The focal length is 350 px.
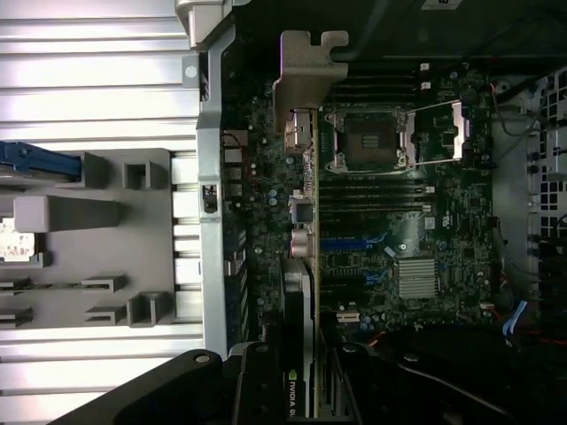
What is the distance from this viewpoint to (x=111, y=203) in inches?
15.48

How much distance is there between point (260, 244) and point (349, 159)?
0.458 ft

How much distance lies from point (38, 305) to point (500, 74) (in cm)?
61.7

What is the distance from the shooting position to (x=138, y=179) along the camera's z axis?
0.390 meters

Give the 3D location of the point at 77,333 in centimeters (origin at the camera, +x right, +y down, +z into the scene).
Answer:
(-24.7, 14.1, 41.6)

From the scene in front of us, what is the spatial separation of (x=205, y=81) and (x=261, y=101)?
14.1 cm

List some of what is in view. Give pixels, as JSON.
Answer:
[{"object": "bracket", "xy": [306, 80]}]

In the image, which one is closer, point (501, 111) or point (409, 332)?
point (409, 332)

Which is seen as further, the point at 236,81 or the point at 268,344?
the point at 236,81

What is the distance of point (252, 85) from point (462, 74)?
24.2cm

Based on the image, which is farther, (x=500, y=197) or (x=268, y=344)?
(x=500, y=197)

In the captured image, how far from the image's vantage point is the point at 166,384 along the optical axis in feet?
0.277

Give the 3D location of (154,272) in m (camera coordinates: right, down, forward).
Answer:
(-0.151, 0.066, 0.411)

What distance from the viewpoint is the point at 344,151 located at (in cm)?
39.6

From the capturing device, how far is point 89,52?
1.346 feet

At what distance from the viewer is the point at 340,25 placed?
32.2 centimetres

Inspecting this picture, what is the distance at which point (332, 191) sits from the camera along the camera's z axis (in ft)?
1.301

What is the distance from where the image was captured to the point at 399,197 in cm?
39.8
